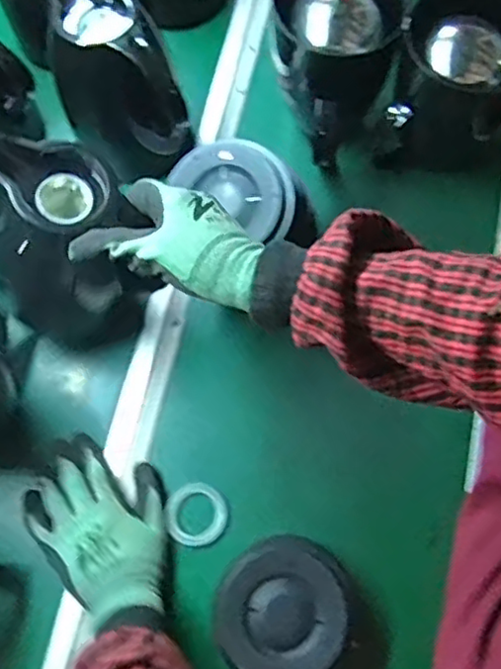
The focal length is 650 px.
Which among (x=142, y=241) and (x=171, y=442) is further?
(x=171, y=442)

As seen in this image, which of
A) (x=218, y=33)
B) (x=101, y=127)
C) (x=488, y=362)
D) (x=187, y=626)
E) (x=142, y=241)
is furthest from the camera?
(x=218, y=33)

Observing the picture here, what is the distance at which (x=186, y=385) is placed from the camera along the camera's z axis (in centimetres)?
67.9

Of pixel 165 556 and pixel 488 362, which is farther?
pixel 165 556

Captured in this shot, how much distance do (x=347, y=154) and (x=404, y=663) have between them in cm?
52.5

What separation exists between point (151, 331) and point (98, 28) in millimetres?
292

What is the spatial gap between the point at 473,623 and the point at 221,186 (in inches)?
17.14

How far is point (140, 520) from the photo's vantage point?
2.018ft

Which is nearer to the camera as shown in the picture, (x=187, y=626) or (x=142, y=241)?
(x=142, y=241)

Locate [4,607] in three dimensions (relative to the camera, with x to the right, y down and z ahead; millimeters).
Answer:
(-232, 258, 628)

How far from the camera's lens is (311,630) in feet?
1.820

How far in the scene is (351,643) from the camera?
602mm

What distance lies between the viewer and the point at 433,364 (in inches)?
15.68

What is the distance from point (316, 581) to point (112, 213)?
354mm

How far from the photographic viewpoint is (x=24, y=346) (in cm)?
66.8

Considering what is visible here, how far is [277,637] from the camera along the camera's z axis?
555mm

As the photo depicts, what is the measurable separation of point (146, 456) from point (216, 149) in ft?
1.000

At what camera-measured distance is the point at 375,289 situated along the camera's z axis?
404mm

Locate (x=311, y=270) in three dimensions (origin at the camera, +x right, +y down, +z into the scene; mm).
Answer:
(39, -40, 404)

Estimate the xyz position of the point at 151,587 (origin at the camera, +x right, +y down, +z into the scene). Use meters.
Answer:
(-0.087, 0.226, 0.586)

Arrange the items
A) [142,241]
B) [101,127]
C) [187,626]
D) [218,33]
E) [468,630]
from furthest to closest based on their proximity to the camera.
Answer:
[218,33]
[101,127]
[187,626]
[468,630]
[142,241]

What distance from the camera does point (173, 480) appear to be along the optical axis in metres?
0.649

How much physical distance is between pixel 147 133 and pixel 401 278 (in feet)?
1.332
